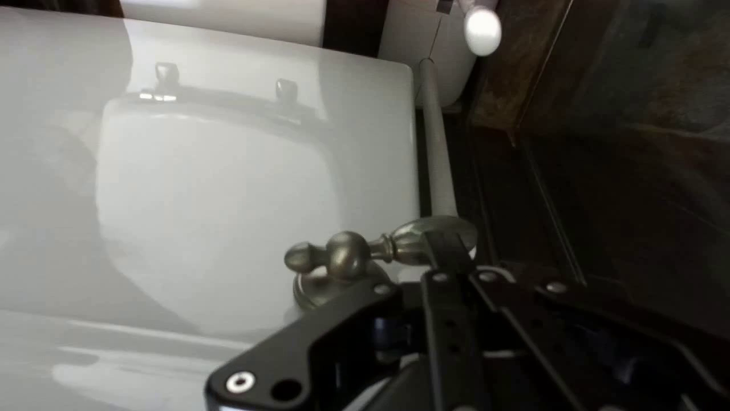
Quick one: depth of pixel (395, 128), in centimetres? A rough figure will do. It's roughly 30 cm from the lens.
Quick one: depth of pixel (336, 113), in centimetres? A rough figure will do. It's roughly 31 cm from the lens.
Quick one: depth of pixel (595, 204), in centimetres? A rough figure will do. It's roughly 55 cm from the lens.
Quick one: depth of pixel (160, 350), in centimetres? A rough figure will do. It's roughly 15 cm from the lens.
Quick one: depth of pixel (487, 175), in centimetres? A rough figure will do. It's roughly 58 cm from the lens.
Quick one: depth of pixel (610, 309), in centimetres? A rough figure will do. It's roughly 11 cm from the lens.
